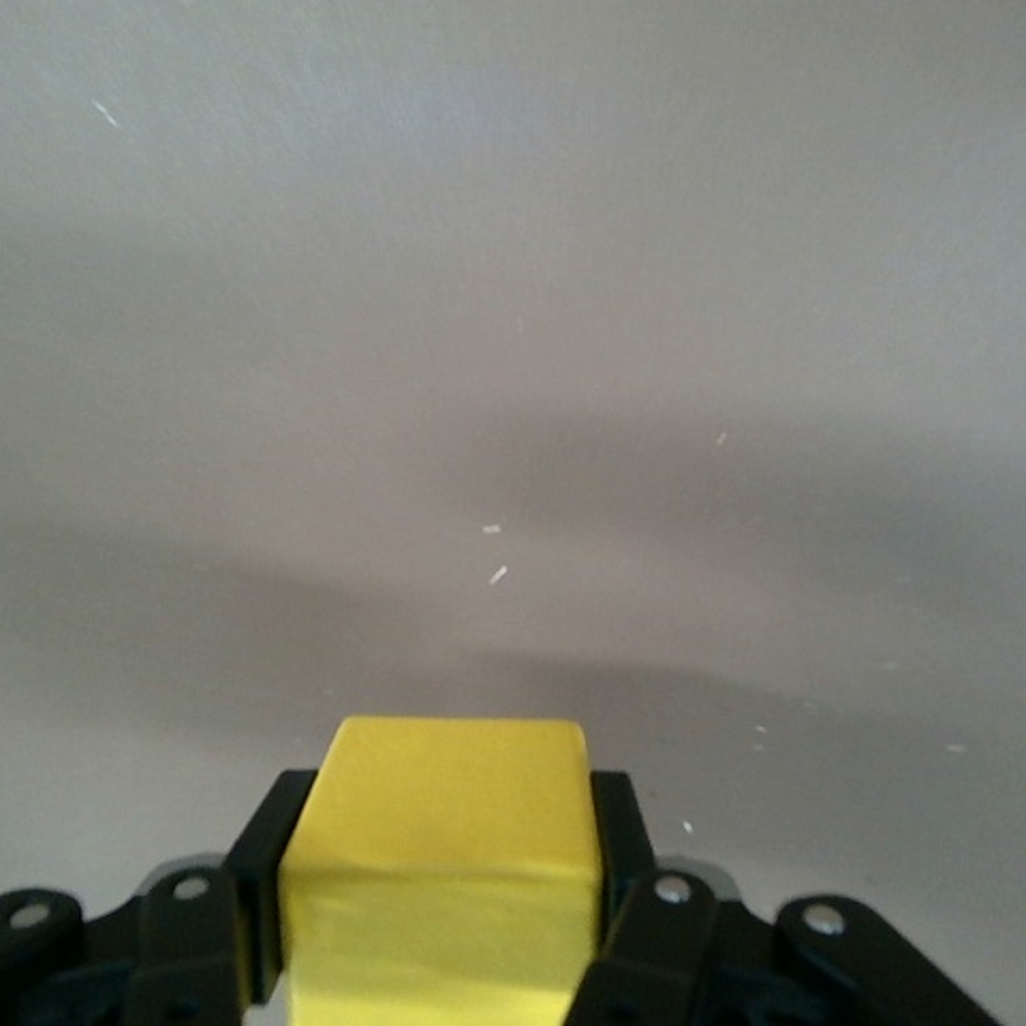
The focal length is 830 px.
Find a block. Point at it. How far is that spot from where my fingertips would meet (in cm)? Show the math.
Where the fingertips would meet: at (459, 817), depth: about 16.4 cm
Block: at (439, 866), depth: about 12.5 cm
Forward = object depth - fingertip depth = 12.5 - 16.4 = -3.9 cm
Right of the fingertips: about -0.1 cm
Down from the fingertips: about -0.6 cm
Distance = sqrt(forward^2 + right^2 + down^2) = sqrt((-3.9)^2 + (-0.1)^2 + (-0.6)^2) = 3.9 cm
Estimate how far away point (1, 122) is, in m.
0.207
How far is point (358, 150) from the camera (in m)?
0.205
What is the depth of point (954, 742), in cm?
24.6
